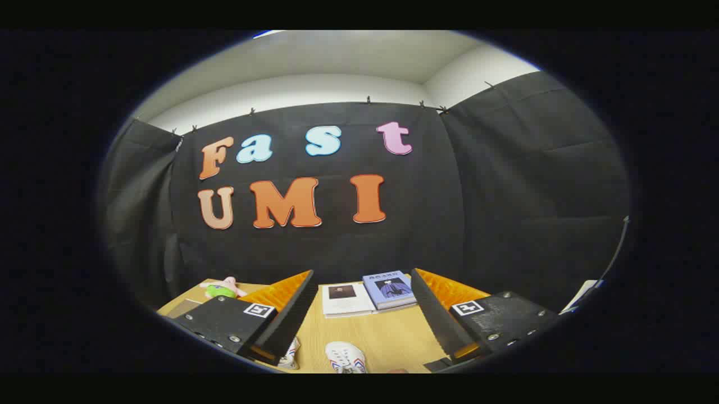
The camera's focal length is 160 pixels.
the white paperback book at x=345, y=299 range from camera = 52.0 cm.
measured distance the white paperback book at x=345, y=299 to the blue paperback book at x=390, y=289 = 17.6 cm.
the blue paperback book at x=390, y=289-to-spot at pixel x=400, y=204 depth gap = 27.7 cm.
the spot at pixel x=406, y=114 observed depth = 88.6 cm.
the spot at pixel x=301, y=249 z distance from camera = 69.1 cm.
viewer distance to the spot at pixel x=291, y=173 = 73.1 cm.
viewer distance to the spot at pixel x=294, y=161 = 74.3 cm.
